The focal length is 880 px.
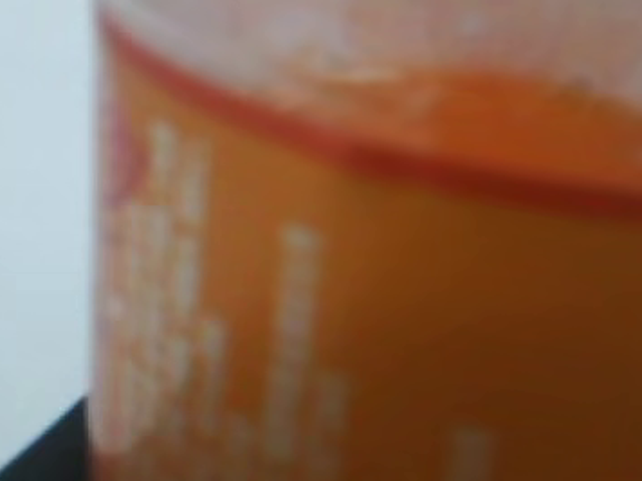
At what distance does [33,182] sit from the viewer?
1.238 ft

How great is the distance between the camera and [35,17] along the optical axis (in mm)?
518

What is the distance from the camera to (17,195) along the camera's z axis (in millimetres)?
370

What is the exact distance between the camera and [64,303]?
0.316 meters

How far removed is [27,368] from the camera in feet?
0.955

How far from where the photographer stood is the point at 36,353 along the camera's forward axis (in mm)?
296

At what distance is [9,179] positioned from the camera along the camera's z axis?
0.380 m

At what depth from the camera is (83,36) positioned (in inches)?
19.48

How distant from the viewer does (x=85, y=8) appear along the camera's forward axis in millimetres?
528
